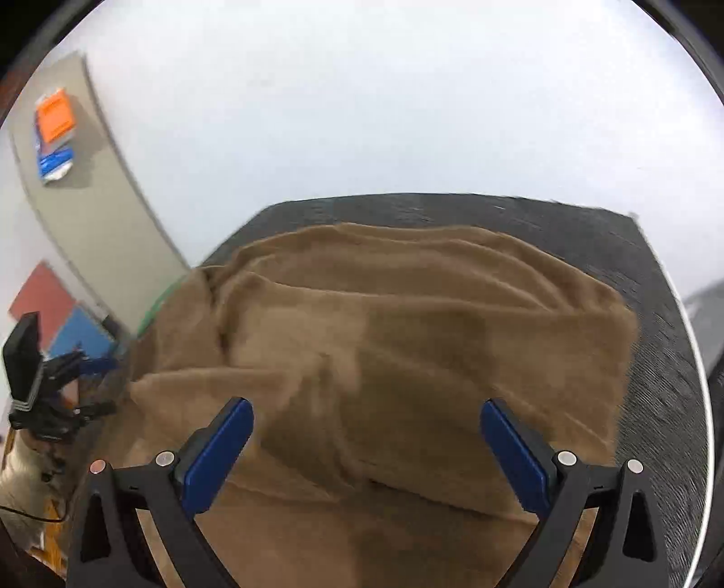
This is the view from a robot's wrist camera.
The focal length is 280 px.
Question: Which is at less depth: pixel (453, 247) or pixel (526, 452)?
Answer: pixel (526, 452)

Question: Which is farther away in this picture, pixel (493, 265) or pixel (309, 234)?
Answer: pixel (309, 234)

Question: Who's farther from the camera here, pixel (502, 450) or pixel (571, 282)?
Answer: pixel (571, 282)

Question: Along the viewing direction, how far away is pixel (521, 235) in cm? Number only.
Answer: 33.4

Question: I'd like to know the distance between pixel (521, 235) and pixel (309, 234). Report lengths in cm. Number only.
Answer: 29.7

